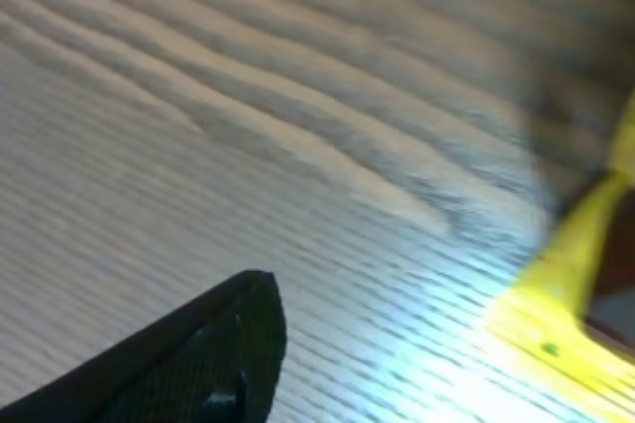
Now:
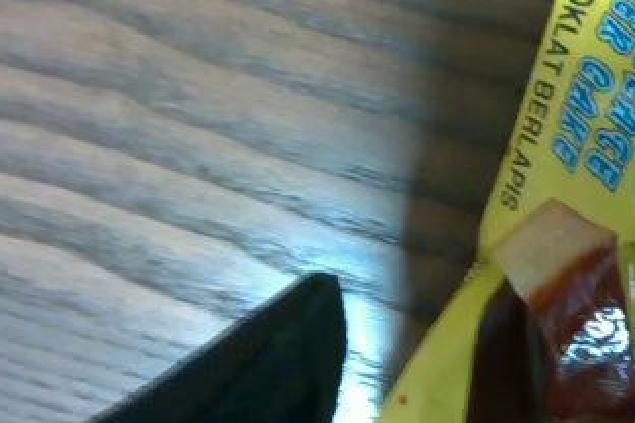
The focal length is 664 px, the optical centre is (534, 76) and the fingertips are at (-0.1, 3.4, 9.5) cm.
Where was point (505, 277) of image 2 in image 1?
[627, 174]
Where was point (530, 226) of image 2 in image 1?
out of view
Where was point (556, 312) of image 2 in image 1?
out of view
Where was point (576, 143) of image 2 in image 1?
out of view
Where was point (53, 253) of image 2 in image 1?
[310, 136]
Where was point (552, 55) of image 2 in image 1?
out of view
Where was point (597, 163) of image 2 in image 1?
out of view
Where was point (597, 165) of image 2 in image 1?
out of view
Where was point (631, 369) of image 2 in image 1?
out of view
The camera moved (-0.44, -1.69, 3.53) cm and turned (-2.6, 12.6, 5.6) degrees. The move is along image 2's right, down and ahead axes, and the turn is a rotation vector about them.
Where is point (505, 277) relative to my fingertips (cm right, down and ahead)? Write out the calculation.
Match in image 1: (627, 174)
Lens distortion: small
With the camera's turn undone = (627, 174) rotated by (2.6, -12.6, -5.6) degrees = (488, 140)
Shift in y = 140 - 277 = -137 px
Pixels from centre = 140 - 76 = 64 px
Depth = (focal length * move down - pixels from centre * move ahead) / shift = (664 * (-1.69) - 64 * 3.53) / (-137) = (-1122.16 - 225.92) / (-137) = -1348.08 / (-137) = 9.8 cm
Right of the camera = (x - centre x) * depth / focal length = (505 - 534) * 9.8 / 664 = -0.4 cm
Down from the camera = (y - centre y) * depth / focal length = (277 - 76) * 9.8 / 664 = 3.0 cm
Offset = (right, down, depth) - fingertips = (-0.4, 3.0, 9.8) - (-0.1, 3.4, 9.5) = (-0.3, -0.4, 0.3) cm
Is that point where the fingertips would close? yes
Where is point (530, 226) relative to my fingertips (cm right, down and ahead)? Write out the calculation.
Match in image 1: out of view, so can't triangulate
Depth: about 9.5 cm
Right of the camera = (x - centre x) * depth / focal length = (530 - 534) * 9.5 / 664 = -0.1 cm
Down from the camera = (y - centre y) * depth / focal length = (226 - 76) * 9.5 / 664 = 2.1 cm
Offset = (right, down, depth) - fingertips = (-0.1, 2.1, 9.5) - (-0.1, 3.4, 9.5) = (0.0, -1.3, 0.0) cm
Is that point where the fingertips would close? maybe
